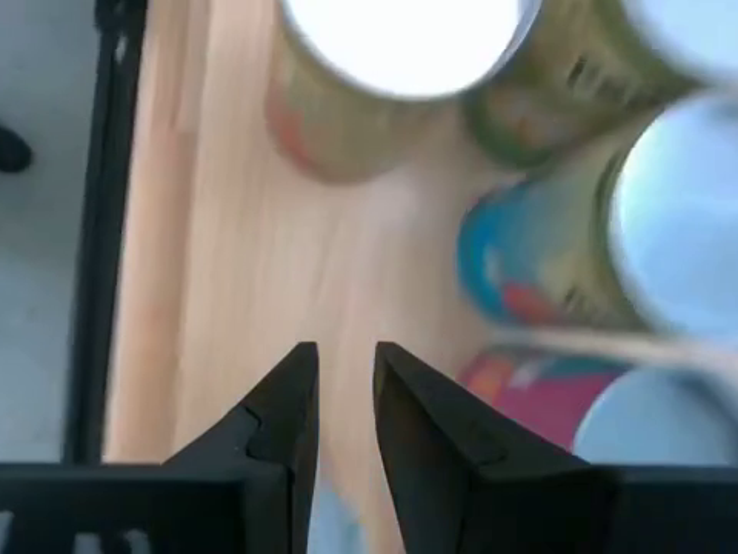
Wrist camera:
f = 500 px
### Should you shift left or right to be lined up with the white-topped can located at (x=403, y=46)?
To center on the white-topped can located at (x=403, y=46), the arm must translate right.

### How far does the TCP still need to travel forward to reach the level of the white-topped can located at (x=403, y=46)?
In the pointing direction, the distance still to close between the jaws and the white-topped can located at (x=403, y=46) is 40 millimeters.

### What tool-frame translation puts the tip on the blue can located at (x=664, y=216)?
I can touch the blue can located at (x=664, y=216) with my fingertips by moving 83 millimeters right, 26 millimeters up and 30 millimeters forward.

